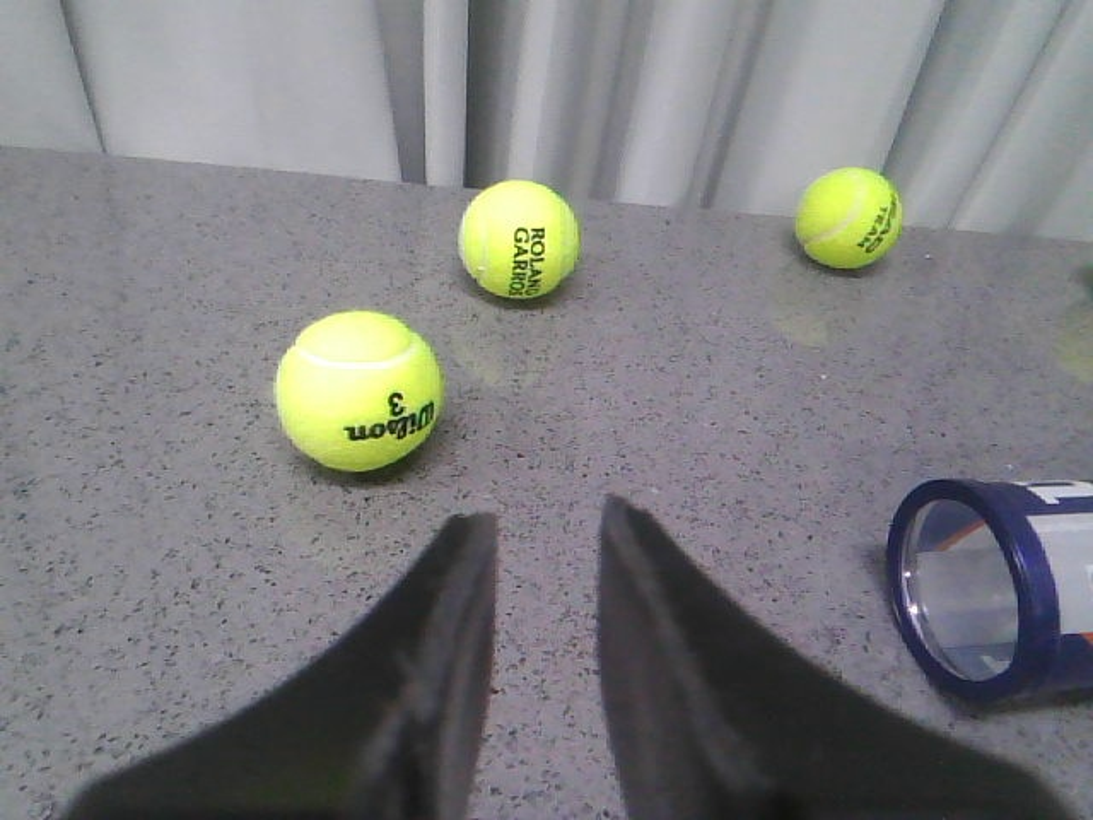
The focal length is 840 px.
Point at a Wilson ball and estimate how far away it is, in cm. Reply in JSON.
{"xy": [359, 388], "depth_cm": 32.8}
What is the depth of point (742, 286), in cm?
54.2
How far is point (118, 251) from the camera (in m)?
0.480
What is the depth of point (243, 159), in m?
0.581
